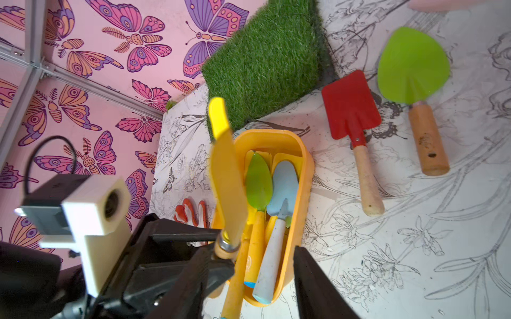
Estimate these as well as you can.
Input: Am I supposed to move up or down in my camera frame to point at the red shovel at (352, 111)?
Output: Up.
Input: From this vantage point, how far off is the red shovel at (352, 111)?
Output: 27.7 cm.
Input: Is the red shovel at (352, 111) to the gripper's left or to its right?
Output: Right.
